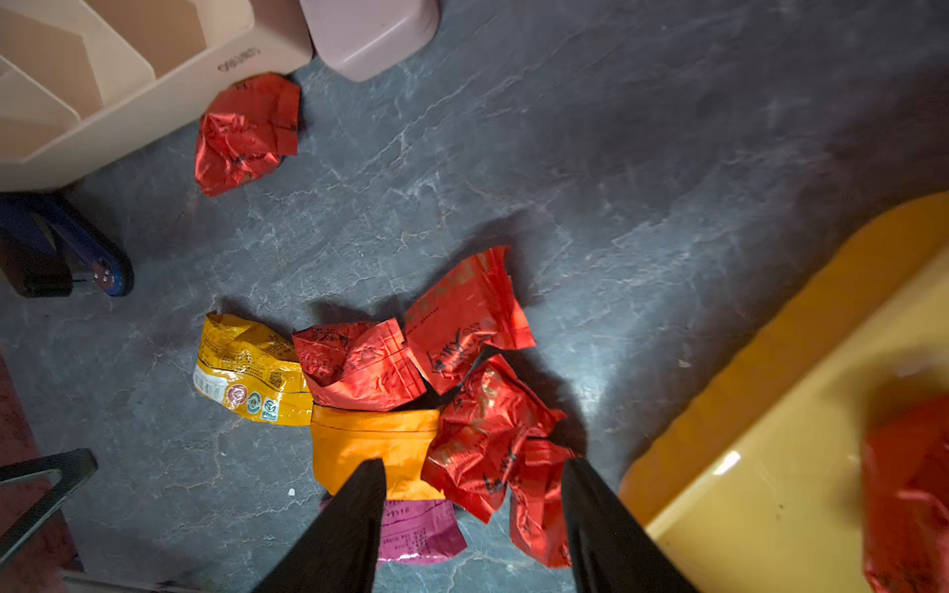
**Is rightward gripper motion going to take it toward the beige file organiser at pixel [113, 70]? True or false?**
False.

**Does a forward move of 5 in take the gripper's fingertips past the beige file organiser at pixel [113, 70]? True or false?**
False.

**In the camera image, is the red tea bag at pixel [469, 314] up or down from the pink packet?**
up

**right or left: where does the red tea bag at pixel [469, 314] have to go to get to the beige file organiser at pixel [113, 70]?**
left

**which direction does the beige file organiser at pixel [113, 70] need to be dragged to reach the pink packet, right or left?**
right

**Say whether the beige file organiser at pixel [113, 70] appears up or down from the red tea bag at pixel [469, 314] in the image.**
up

